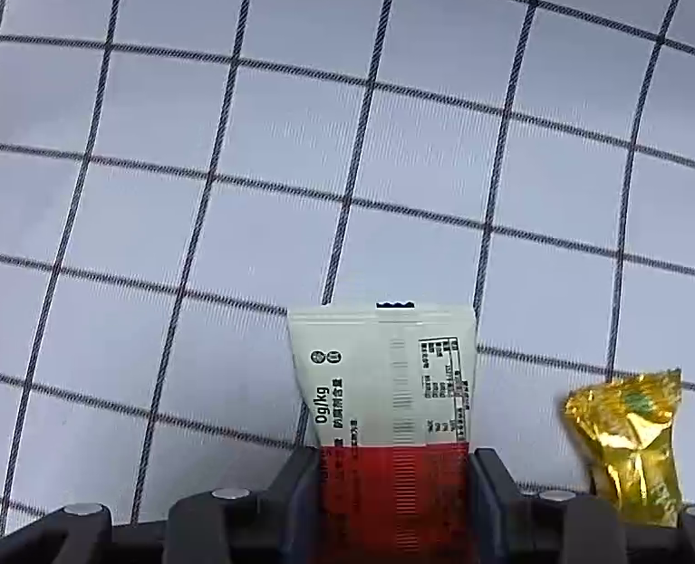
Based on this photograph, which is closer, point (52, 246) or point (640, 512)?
point (640, 512)

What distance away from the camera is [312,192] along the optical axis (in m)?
0.186

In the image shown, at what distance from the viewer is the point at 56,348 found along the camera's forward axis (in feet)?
0.578

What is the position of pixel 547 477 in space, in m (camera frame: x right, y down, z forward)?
(0.052, 0.051, 0.166)

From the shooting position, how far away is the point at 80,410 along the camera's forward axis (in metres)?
0.172

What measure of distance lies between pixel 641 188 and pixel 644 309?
0.119 ft

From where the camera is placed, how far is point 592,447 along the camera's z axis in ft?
0.518

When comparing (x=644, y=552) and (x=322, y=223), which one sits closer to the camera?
(x=644, y=552)

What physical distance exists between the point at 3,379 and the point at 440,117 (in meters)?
0.145

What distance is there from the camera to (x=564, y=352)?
0.174 meters

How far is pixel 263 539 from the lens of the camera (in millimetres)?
97

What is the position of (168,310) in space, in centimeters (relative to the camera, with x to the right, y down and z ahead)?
(-4.8, 0.8, 17.9)

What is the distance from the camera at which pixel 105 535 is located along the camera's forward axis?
0.090 m

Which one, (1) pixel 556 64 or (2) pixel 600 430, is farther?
(1) pixel 556 64

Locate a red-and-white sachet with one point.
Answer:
[389,433]

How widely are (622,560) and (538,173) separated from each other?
129mm

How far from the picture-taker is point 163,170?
0.616 feet

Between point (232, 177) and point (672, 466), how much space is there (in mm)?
141
